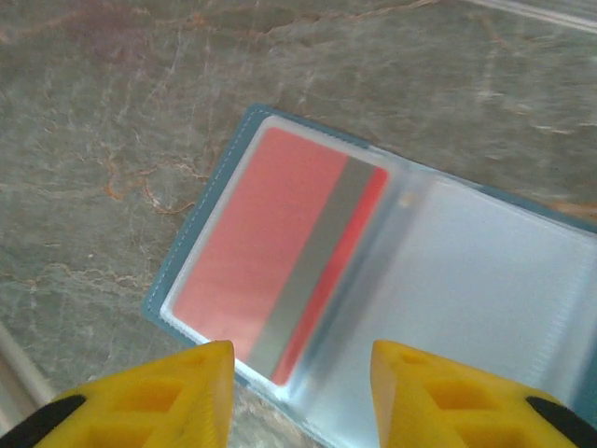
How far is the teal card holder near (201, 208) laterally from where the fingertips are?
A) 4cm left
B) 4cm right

A) 4cm left

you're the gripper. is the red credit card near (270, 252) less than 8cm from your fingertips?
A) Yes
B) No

A) Yes

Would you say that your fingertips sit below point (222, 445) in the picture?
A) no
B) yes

A) no

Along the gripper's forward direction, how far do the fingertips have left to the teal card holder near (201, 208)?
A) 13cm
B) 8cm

B) 8cm

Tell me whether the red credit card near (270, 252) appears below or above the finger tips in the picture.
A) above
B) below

A) above

